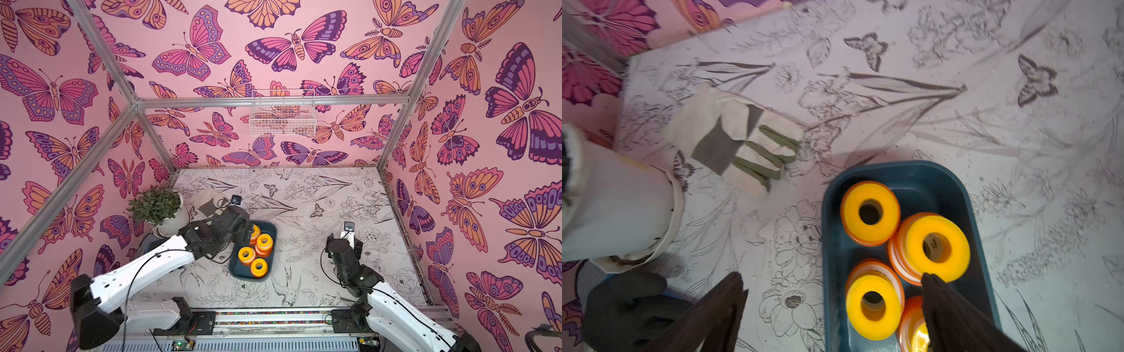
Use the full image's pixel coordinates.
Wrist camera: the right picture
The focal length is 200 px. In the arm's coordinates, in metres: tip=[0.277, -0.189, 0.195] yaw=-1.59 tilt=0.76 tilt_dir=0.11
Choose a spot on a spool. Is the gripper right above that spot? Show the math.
Spool: pixel (911, 323)
Spot straight below the gripper: (851, 251)
Error right in the picture ≈ 0.066 m
Error up in the picture ≈ -0.067 m
Picture right, in the arm's axes = (cos(yaw), sin(yaw)) = (cos(-1.59), sin(-1.59)) = (-0.019, -1.000)
Picture up, in the arm's axes = (-sin(yaw), cos(yaw)) = (1.000, -0.019)
Move = error right * picture right + error up * picture up = 0.066 * (-0.019, -1.000) + (-0.067) * (1.000, -0.019) = (-0.068, -0.065) m
Goal = tip + move = (0.277, -0.189) + (-0.068, -0.065) = (0.209, -0.254) m
Length of the move = sqrt((-0.068)^2 + (-0.065)^2) = 0.094 m
Lined up (within 0.02 m)? 0.094 >= 0.02, so no
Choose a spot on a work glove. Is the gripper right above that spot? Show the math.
Work glove: pixel (740, 143)
Spot straight below the gripper: (851, 251)
Error right in the picture ≈ -0.191 m
Error up in the picture ≈ 0.168 m
Picture right, in the arm's axes = (cos(yaw), sin(yaw)) = (cos(-1.59), sin(-1.59)) = (-0.019, -1.000)
Picture up, in the arm's axes = (-sin(yaw), cos(yaw)) = (1.000, -0.019)
Move = error right * picture right + error up * picture up = -0.191 * (-0.019, -1.000) + 0.168 * (1.000, -0.019) = (0.172, 0.188) m
Goal = tip + move = (0.277, -0.189) + (0.172, 0.188) = (0.449, -0.001) m
Length of the move = sqrt(0.172^2 + 0.188^2) = 0.255 m
Lined up (within 0.02 m)? 0.255 >= 0.02, so no
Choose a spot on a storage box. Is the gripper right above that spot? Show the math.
Storage box: pixel (920, 176)
Spot straight below the gripper: (851, 251)
Error right in the picture ≈ 0.096 m
Error up in the picture ≈ 0.092 m
Picture right, in the arm's axes = (cos(yaw), sin(yaw)) = (cos(-1.59), sin(-1.59)) = (-0.019, -1.000)
Picture up, in the arm's axes = (-sin(yaw), cos(yaw)) = (1.000, -0.019)
Move = error right * picture right + error up * picture up = 0.096 * (-0.019, -1.000) + 0.092 * (1.000, -0.019) = (0.090, -0.098) m
Goal = tip + move = (0.277, -0.189) + (0.090, -0.098) = (0.367, -0.287) m
Length of the move = sqrt(0.090^2 + (-0.098)^2) = 0.133 m
Lined up (within 0.02 m)? 0.133 >= 0.02, so no
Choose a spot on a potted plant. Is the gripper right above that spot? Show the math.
Potted plant: pixel (616, 213)
Spot straight below the gripper: (851, 251)
Error right in the picture ≈ -0.297 m
Error up in the picture ≈ 0.047 m
Picture right, in the arm's axes = (cos(yaw), sin(yaw)) = (cos(-1.59), sin(-1.59)) = (-0.019, -1.000)
Picture up, in the arm's axes = (-sin(yaw), cos(yaw)) = (1.000, -0.019)
Move = error right * picture right + error up * picture up = -0.297 * (-0.019, -1.000) + 0.047 * (1.000, -0.019) = (0.053, 0.296) m
Goal = tip + move = (0.277, -0.189) + (0.053, 0.296) = (0.330, 0.107) m
Length of the move = sqrt(0.053^2 + 0.296^2) = 0.301 m
Lined up (within 0.02 m)? 0.301 >= 0.02, so no
